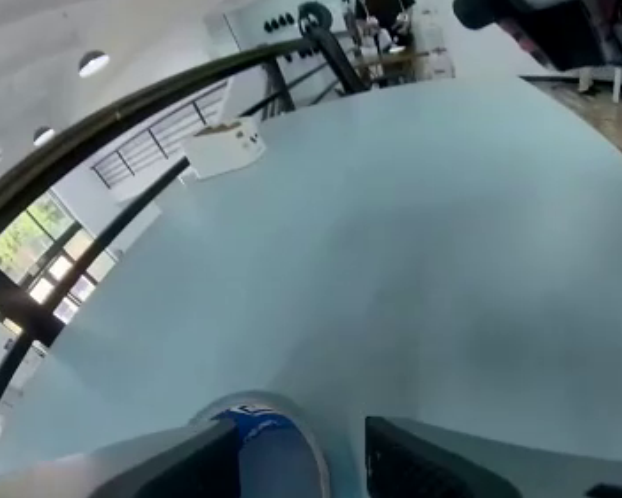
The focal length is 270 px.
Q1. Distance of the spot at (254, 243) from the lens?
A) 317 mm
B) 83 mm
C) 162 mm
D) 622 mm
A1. A

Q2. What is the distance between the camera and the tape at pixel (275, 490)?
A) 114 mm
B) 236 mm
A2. A

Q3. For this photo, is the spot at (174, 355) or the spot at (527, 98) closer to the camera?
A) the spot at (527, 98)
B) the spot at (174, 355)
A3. B

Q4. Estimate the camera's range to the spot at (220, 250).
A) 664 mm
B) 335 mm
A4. B

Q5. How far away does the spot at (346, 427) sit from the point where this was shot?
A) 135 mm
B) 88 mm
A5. A

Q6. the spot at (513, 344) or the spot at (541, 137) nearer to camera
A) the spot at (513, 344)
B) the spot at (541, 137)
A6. A

